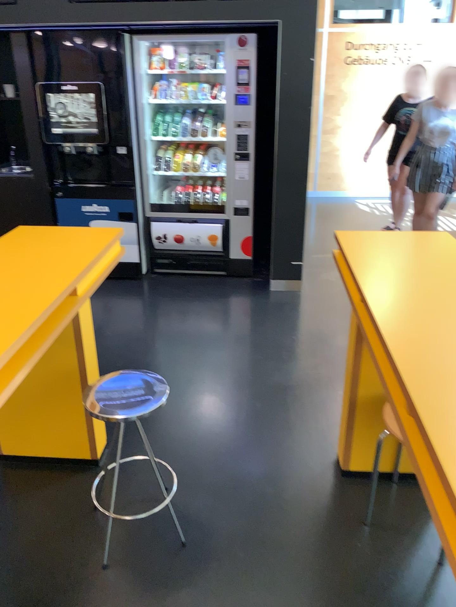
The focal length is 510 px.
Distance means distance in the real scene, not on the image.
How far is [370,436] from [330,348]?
1.13m

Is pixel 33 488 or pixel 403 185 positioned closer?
pixel 33 488

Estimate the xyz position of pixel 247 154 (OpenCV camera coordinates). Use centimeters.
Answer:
(15, -109, 387)

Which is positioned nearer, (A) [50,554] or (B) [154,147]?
(A) [50,554]

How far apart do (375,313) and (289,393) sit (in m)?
1.25

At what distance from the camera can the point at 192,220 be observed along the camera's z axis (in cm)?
409

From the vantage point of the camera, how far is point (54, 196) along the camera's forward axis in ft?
13.2

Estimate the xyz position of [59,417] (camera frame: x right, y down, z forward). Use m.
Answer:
(-0.70, 0.50, 2.11)

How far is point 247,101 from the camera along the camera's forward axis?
373cm

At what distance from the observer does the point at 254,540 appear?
1.83 meters

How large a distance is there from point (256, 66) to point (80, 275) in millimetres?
2569

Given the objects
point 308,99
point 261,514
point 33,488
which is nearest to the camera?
point 261,514

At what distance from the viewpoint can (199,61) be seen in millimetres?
3762

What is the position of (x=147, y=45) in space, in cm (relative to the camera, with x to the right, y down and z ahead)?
(-58, -182, 365)

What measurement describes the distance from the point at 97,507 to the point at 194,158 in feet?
9.79

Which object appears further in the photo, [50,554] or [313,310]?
[313,310]

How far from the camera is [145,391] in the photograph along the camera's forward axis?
1662mm

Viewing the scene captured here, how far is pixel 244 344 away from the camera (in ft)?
10.5

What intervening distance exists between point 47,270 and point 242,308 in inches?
78.3

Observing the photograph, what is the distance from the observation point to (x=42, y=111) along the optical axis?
12.2 feet

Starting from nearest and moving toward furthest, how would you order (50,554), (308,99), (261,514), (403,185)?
(50,554), (261,514), (308,99), (403,185)

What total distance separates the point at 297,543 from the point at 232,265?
2.74 meters

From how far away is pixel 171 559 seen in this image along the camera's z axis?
5.79 feet
